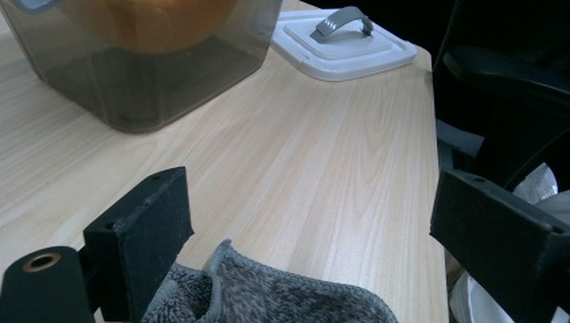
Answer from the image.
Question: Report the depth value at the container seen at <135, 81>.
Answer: 19.3 cm.

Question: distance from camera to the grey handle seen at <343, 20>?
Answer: 39.9 cm.

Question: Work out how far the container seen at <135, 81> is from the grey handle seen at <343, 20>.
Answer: 30.7 cm.

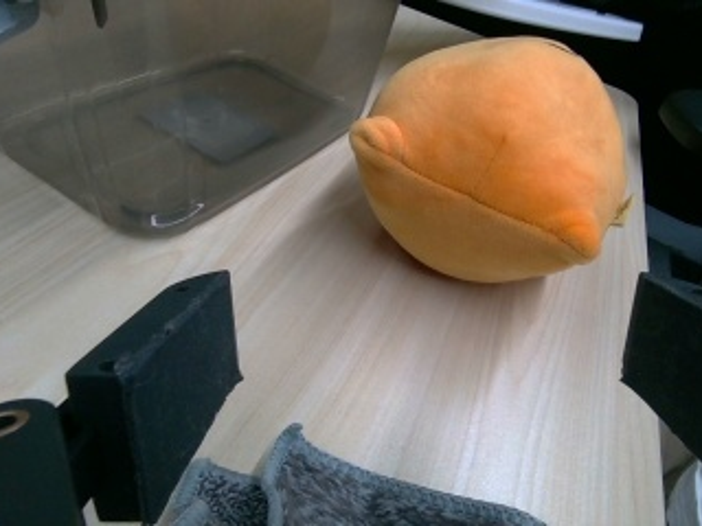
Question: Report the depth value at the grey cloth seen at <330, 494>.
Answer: 15.3 cm.

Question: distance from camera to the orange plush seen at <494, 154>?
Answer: 18.2 cm.

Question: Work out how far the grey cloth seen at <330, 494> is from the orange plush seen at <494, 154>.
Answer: 13.5 cm.

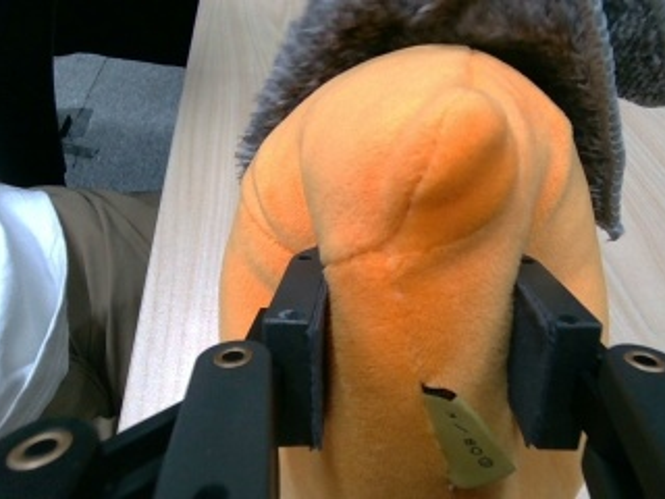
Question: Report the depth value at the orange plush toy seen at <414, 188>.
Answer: 7.3 cm.

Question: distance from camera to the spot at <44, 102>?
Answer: 44.9 cm.

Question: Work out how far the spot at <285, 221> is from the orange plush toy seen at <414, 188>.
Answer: 3.4 cm.

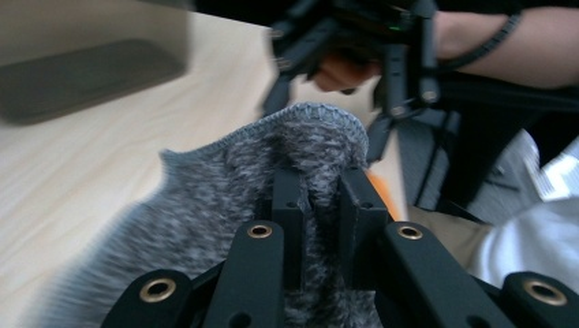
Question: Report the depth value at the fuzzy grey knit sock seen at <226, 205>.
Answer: 10.8 cm.

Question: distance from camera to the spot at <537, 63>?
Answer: 33.6 cm.

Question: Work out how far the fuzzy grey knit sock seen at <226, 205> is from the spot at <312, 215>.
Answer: 3.3 cm.

